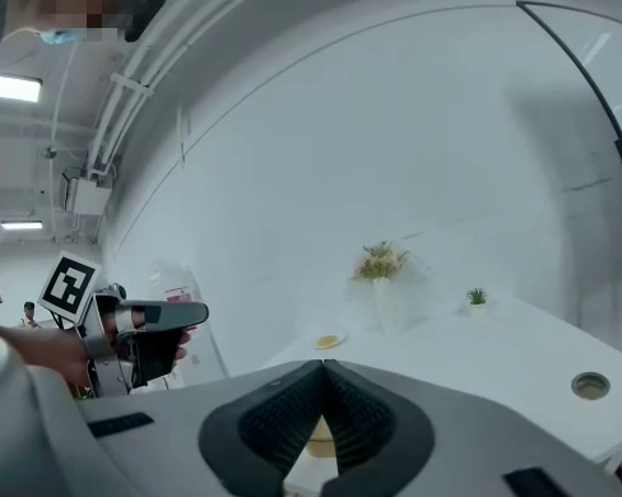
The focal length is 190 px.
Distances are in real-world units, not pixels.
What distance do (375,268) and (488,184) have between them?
1.738ft

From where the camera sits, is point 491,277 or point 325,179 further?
point 325,179

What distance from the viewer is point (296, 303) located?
0.868 metres

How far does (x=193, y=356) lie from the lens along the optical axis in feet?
3.304

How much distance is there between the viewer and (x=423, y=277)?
0.632 meters

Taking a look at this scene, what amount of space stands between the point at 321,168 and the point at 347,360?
74.8 centimetres

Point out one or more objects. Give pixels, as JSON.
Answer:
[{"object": "container", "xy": [320, 440]}]

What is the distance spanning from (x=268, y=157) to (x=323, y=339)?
35.78 inches

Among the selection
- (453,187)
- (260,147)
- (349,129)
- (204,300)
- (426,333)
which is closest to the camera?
(426,333)

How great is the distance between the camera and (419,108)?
24.73 inches

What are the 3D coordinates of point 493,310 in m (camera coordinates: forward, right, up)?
(0.460, 0.597, -0.193)

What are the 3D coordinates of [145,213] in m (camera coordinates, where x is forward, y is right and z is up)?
(1.698, -1.743, 0.395)

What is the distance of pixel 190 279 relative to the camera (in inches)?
48.34

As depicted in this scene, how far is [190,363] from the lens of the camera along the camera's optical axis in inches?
38.30

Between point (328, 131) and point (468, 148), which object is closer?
point (468, 148)

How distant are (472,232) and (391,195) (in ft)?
1.064

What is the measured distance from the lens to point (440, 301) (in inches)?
23.69

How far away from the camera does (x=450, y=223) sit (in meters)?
0.592
